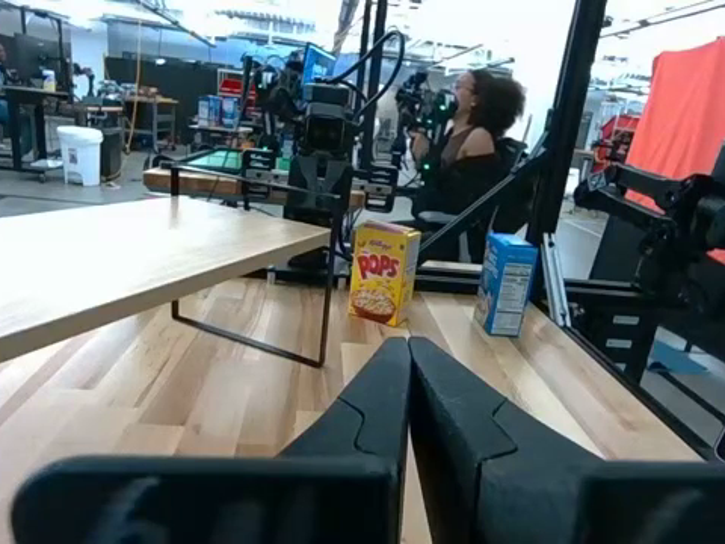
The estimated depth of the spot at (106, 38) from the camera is 464.2 centimetres.
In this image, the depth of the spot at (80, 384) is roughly 43.8 centimetres.
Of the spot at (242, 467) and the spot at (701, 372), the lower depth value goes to the spot at (242, 467).
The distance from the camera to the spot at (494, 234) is 64.5 centimetres.
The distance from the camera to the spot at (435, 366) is 8.9 centimetres.
